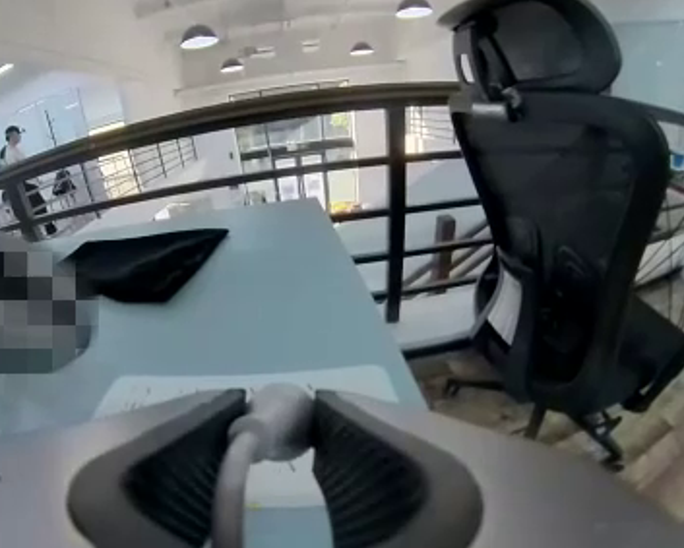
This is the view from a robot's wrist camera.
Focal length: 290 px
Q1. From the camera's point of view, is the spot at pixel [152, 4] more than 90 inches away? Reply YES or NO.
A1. YES

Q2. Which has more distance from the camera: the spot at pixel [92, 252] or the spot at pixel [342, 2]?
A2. spot at pixel [342, 2]

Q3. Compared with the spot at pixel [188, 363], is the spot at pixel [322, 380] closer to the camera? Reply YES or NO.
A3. YES

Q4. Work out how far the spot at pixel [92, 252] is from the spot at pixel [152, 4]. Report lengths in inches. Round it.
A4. 228

